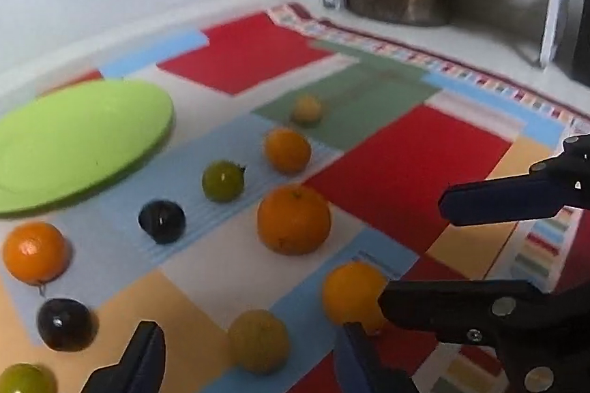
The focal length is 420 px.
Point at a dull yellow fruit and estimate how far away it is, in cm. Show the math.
Location: (259, 344)
Opposite edges: (258, 310), (258, 374)
Apparent size = 374 − 310 = 64 px
Actual size ≈ 2.8 cm
Depth = focal length × actual size / apparent size = 420 × 2.8 / 64 = 18.4 cm
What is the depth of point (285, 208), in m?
0.223
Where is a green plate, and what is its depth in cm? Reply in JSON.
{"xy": [69, 142], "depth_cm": 35.8}
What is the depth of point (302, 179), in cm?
29.3
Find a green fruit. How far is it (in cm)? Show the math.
Location: (225, 178)
Opposite edges: (202, 181), (244, 181)
Apparent size = 244 − 202 = 42 px
Actual size ≈ 2.7 cm
Depth = focal length × actual size / apparent size = 420 × 2.7 / 42 = 27.0 cm
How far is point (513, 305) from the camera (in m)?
0.088
